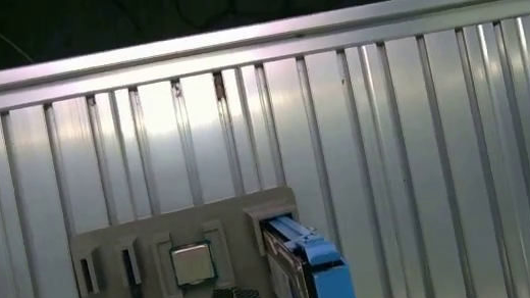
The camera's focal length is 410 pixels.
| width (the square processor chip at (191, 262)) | 34 mm |
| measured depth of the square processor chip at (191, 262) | 353 mm |
